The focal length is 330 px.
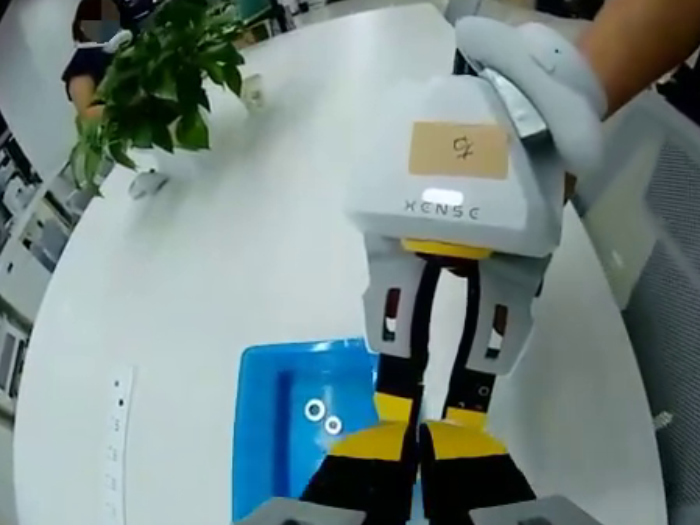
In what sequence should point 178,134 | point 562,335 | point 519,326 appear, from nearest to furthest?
1. point 519,326
2. point 562,335
3. point 178,134

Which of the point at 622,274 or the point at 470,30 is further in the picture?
the point at 622,274

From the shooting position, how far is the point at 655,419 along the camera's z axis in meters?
0.21

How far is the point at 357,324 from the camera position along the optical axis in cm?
30.6

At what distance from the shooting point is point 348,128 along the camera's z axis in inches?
20.63

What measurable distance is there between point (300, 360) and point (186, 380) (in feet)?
0.54

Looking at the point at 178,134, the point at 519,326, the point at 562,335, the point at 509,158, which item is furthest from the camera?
the point at 178,134

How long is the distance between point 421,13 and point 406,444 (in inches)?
56.71

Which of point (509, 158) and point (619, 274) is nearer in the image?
point (509, 158)

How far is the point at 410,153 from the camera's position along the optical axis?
0.264 feet

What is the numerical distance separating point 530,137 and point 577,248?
0.911ft

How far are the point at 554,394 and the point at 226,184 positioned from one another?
1.796 ft

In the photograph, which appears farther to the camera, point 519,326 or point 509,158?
point 519,326

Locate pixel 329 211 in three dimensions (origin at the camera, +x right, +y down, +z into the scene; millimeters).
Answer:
(-26, -64, 409)

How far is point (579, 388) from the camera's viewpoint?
20.7 centimetres

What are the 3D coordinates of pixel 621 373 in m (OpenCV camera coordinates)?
(0.227, 0.096, 0.198)

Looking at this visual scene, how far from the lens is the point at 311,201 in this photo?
0.43 metres

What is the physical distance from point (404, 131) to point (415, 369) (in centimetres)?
11.5

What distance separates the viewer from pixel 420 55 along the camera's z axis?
68.2 centimetres

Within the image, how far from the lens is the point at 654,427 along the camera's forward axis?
158mm

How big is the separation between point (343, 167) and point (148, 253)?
36.2 centimetres

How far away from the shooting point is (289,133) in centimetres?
57.2

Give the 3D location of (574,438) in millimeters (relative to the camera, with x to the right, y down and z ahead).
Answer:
(169, 140, 185)
